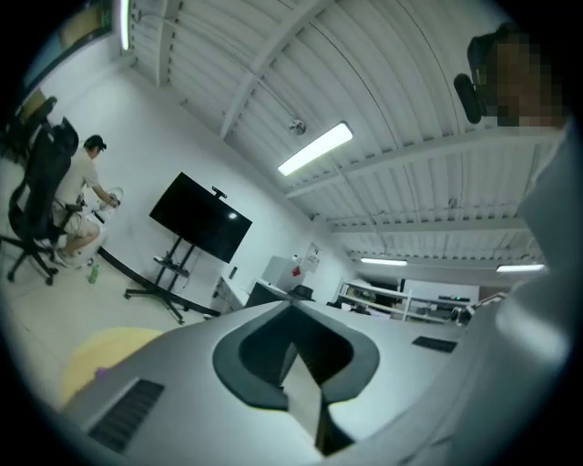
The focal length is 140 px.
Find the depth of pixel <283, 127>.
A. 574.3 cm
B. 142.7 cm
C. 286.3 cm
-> C. 286.3 cm
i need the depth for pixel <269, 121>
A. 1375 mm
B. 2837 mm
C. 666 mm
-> B. 2837 mm
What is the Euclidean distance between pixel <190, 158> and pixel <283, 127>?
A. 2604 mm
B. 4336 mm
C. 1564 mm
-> A. 2604 mm
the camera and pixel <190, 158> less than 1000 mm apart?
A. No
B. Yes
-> A. No
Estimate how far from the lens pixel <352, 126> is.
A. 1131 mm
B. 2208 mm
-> B. 2208 mm
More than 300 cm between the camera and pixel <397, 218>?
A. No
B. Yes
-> B. Yes
